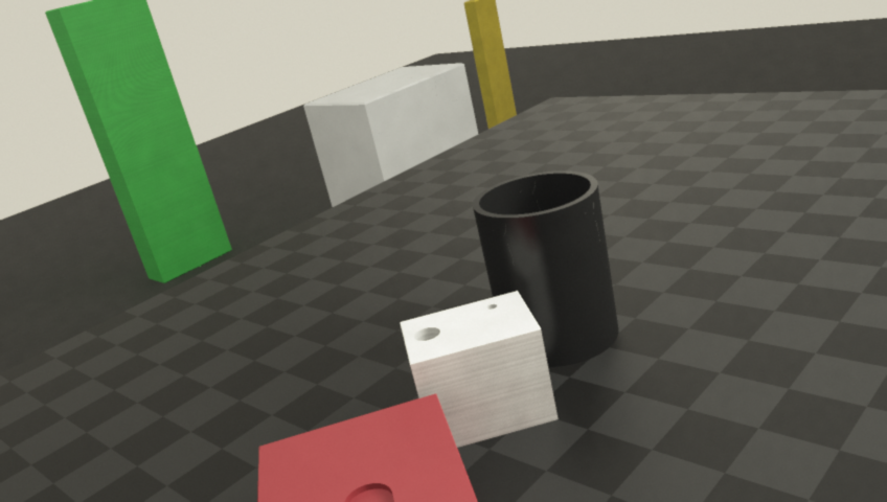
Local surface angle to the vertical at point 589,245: 0 degrees
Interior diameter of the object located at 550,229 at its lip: 71 millimetres
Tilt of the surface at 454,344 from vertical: 90 degrees
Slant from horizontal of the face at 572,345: 90 degrees
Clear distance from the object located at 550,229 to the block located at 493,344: 9 millimetres
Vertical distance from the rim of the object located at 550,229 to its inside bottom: 97 millimetres
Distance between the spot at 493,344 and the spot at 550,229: 82 millimetres
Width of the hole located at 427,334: 16 millimetres
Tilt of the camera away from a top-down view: 68 degrees
